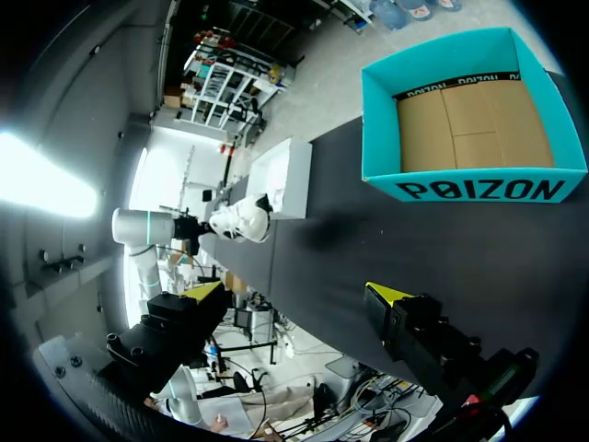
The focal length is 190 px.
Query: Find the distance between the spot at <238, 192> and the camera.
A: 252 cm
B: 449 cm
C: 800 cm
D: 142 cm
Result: D
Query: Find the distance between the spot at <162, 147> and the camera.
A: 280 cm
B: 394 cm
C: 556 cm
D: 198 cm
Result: B
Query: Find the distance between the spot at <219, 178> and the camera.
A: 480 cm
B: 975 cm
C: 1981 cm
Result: A
